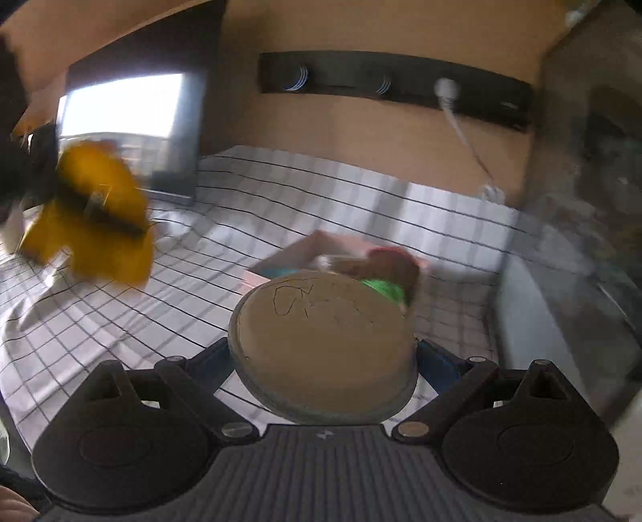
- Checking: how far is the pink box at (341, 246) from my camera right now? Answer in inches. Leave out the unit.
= 19.3
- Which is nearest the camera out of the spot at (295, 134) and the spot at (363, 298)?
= spot at (363, 298)
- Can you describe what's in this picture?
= A black gripper holds a rounded beige object over a white checkered cloth, with an open pink box behind it, a blurry yellow object at the left and a black power strip on the wall.
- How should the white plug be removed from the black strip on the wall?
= Hold the plug itself and pull it straight out, rather than tugging on the cord.
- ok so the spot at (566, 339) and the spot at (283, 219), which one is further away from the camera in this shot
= spot at (283, 219)
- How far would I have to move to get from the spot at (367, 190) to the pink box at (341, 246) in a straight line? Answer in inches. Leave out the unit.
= 4.3
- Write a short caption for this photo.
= Gripper at a checkered tabletop
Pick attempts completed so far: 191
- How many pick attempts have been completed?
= 191 attempts
